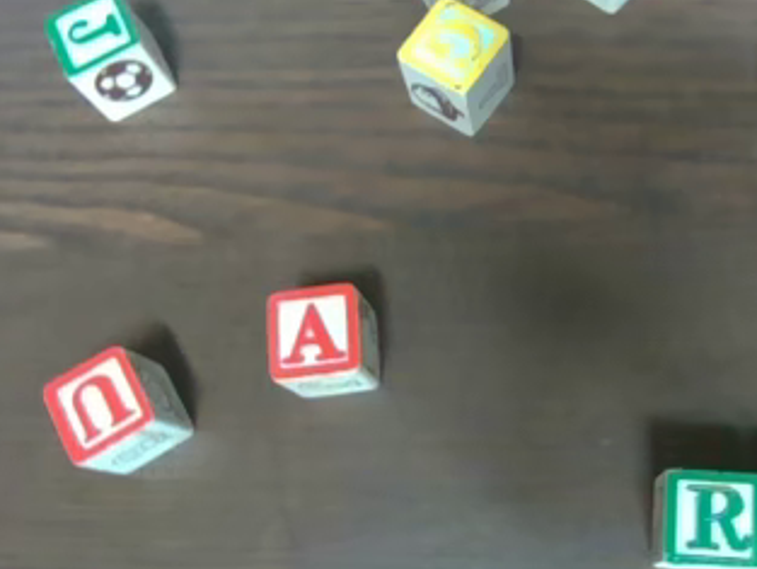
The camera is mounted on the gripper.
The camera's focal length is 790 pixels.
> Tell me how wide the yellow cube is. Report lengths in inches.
1.6 inches.
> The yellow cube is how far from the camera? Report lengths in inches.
10.8 inches.
